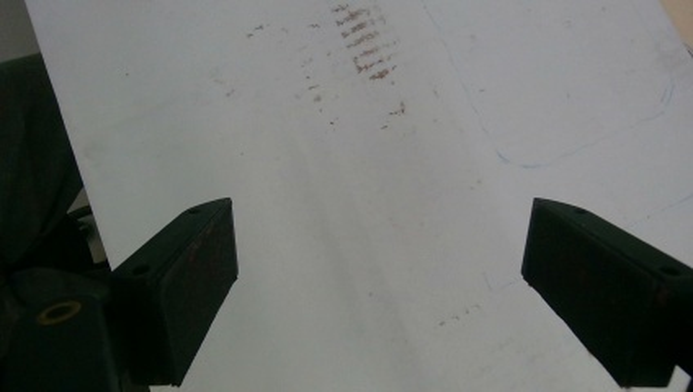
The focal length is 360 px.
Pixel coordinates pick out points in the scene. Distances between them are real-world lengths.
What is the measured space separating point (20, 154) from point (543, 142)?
531mm

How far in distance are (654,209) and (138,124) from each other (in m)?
0.42

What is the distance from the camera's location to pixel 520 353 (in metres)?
0.26

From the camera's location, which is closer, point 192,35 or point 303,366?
point 303,366

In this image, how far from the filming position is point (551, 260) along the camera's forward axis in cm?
8.7

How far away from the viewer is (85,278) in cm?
39.8

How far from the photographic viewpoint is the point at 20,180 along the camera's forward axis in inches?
15.52

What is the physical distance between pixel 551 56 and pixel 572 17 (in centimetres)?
4.5

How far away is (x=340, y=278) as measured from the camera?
0.26 meters

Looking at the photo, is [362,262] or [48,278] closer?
[362,262]

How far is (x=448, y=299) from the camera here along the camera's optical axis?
0.872ft

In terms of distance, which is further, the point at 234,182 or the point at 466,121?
the point at 466,121

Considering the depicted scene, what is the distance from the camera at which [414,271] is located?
0.875 ft

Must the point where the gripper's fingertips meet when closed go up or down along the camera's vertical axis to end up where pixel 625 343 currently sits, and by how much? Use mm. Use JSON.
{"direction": "down", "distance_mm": 22}

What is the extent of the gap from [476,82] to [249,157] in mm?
194

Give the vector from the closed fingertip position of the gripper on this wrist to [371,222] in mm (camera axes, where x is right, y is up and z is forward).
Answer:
(11, -14, 157)

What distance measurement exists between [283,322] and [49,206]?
1.187ft

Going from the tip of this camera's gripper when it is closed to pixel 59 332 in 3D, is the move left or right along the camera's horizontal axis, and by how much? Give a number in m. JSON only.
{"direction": "left", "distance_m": 0.053}

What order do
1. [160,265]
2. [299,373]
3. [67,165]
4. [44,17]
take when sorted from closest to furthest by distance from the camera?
1. [160,265]
2. [299,373]
3. [44,17]
4. [67,165]

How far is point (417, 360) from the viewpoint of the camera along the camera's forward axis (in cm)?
25.8

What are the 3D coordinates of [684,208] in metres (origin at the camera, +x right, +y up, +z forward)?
(0.278, -0.011, 0.291)

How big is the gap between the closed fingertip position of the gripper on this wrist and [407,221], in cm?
16.5

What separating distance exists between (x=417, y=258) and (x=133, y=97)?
250 millimetres

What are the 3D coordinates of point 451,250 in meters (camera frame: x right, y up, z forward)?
(0.081, -0.042, 0.271)

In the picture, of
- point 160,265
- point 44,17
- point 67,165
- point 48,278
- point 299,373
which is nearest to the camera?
point 160,265

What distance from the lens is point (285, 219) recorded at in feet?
0.87

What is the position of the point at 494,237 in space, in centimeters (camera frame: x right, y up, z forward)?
(11.5, -3.3, 27.5)
